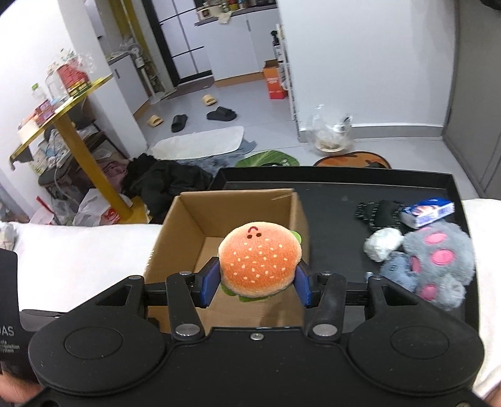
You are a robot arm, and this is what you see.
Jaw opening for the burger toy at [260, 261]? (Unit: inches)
1.8 in
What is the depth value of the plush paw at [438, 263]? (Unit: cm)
19.1 cm
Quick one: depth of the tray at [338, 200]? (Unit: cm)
34.3 cm
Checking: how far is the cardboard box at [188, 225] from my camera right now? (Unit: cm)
28.8 cm
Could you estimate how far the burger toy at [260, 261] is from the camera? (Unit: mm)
119 mm
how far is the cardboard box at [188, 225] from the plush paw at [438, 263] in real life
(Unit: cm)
30.2 cm
